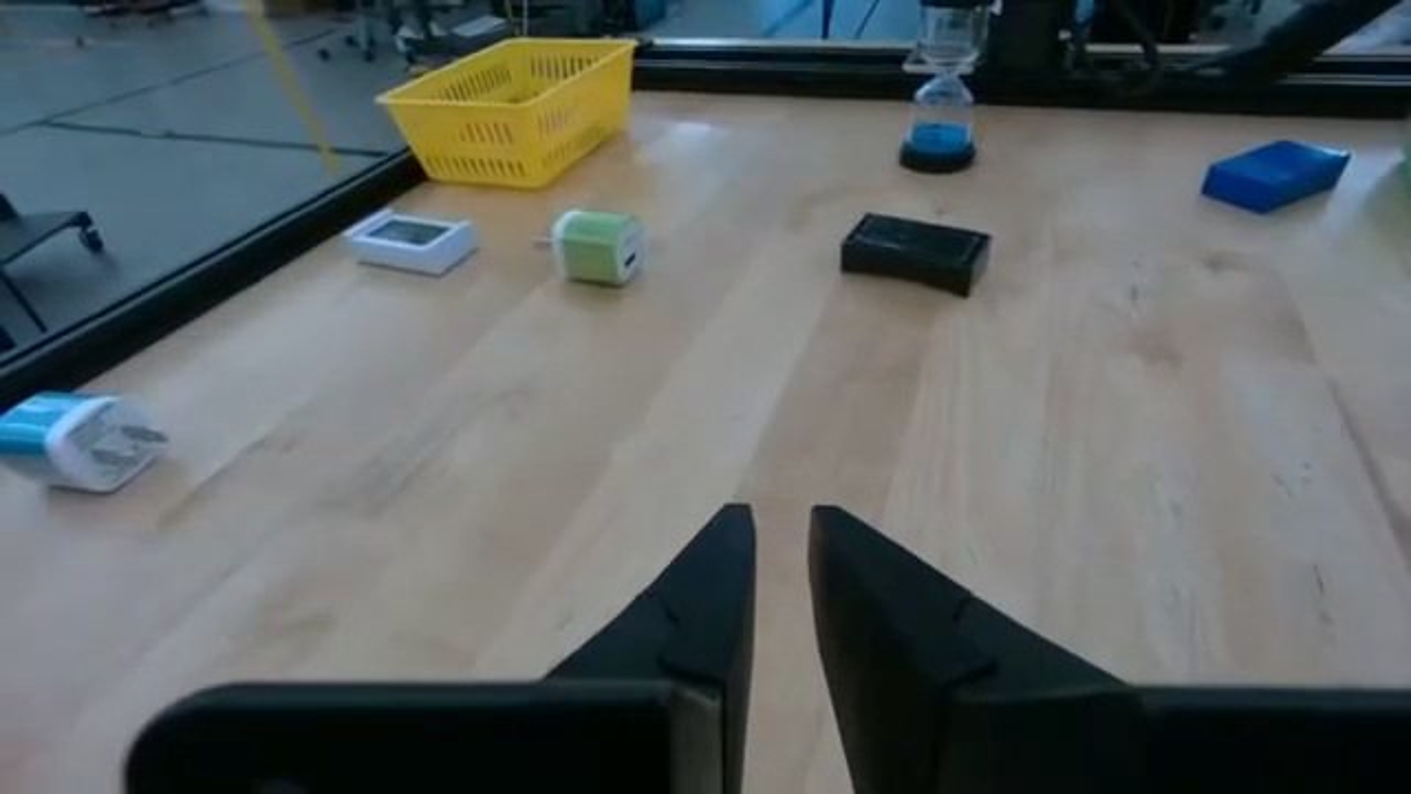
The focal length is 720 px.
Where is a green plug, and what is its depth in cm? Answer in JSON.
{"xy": [591, 248], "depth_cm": 33.5}
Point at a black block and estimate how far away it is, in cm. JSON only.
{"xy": [916, 254], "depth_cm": 32.0}
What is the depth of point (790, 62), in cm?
57.8
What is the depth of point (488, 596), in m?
0.210
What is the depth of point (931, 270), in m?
0.319
